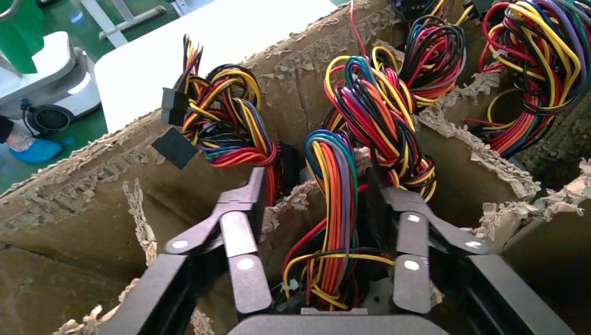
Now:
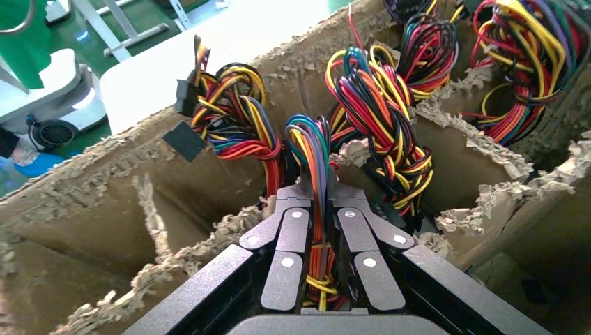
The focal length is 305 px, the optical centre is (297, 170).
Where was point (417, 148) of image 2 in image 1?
[422, 160]
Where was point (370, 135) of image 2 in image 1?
[373, 147]
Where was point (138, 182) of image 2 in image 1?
[128, 188]
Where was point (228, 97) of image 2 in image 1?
[221, 101]
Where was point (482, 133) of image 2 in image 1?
[488, 147]
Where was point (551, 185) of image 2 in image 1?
[559, 206]
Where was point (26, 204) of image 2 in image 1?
[10, 211]
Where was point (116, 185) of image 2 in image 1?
[105, 190]
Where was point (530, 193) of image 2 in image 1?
[536, 213]
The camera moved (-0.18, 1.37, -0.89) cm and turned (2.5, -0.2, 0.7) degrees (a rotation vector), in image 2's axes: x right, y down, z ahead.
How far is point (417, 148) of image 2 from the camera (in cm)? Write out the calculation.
Same point in image 1: (422, 160)
Lens distortion: small
Without the rotation = (422, 160) rotated by (-2.5, 0.2, -0.7) degrees = (423, 172)
Disparity in y = 172 - 148 = 24 px
Pixels from centre = 172 - 170 = 2 px
Depth = (focal length * move down - pixels from centre * move ahead) / disparity = (305 * 1.37 - 2 * (-0.89)) / 24 = (417.85 - (-1.78)) / 24 = 419.63 / 24 = 17.5 cm
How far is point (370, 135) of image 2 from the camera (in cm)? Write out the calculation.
Same point in image 1: (373, 147)
Lens distortion: small
Without the rotation = (373, 147) rotated by (-2.5, 0.2, -0.7) degrees = (374, 159)
Disparity in y = 159 - 135 = 24 px
Pixels from centre = 159 - 170 = -11 px
Depth = (focal length * move down - pixels from centre * move ahead) / disparity = (305 * 1.37 - (-11) * (-0.89)) / 24 = (417.85 - 9.79) / 24 = 408.06 / 24 = 17.0 cm
